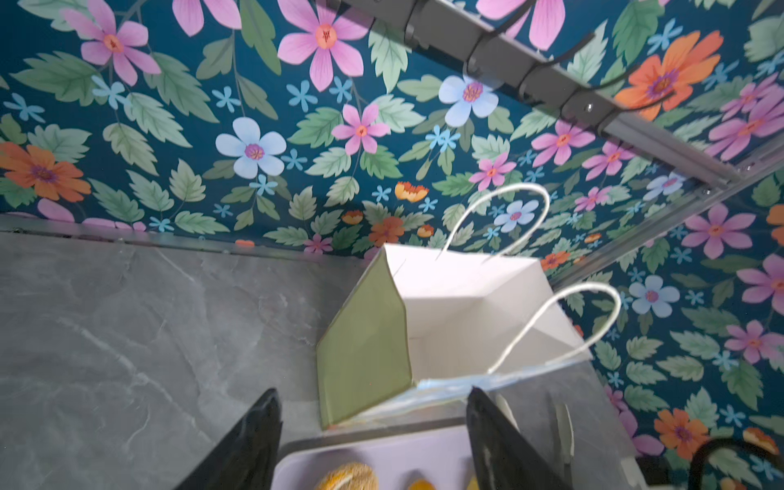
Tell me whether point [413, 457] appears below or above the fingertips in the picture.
below
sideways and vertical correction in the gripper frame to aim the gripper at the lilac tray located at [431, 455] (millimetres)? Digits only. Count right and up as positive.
[87, -362]
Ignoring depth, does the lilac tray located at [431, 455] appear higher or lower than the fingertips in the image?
lower
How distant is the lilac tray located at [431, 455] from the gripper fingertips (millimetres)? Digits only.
412
